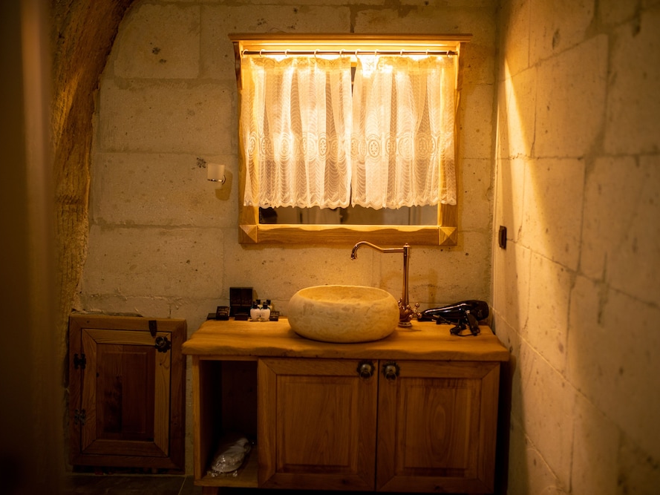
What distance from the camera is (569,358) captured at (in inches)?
68.5

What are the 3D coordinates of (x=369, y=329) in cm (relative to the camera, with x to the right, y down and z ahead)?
(16, 33, 233)

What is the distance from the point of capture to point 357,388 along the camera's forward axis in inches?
91.9

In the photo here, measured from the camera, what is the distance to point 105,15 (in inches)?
99.2

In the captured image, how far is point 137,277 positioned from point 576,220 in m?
2.03

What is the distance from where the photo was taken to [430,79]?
263cm

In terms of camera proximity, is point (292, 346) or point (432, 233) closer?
point (292, 346)

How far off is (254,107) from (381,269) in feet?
3.17

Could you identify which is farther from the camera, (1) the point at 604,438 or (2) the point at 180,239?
(2) the point at 180,239

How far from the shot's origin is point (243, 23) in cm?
270

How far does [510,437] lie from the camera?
2.37 m

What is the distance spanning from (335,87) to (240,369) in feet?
4.74

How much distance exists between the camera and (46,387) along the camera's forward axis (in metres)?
0.40

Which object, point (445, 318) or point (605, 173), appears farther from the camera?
point (445, 318)

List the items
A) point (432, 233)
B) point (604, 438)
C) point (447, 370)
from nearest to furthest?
point (604, 438) < point (447, 370) < point (432, 233)

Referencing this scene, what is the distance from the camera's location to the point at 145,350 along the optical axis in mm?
2842

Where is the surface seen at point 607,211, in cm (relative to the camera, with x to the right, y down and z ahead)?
(72, -9, 150)

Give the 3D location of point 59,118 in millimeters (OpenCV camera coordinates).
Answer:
(-1112, -532, 2382)

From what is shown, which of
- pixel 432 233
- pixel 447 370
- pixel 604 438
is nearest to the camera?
pixel 604 438

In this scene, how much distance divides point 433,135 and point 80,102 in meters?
1.62

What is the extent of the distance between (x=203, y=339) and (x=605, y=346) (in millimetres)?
1539

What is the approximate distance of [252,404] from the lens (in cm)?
292

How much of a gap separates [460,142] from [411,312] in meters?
0.83
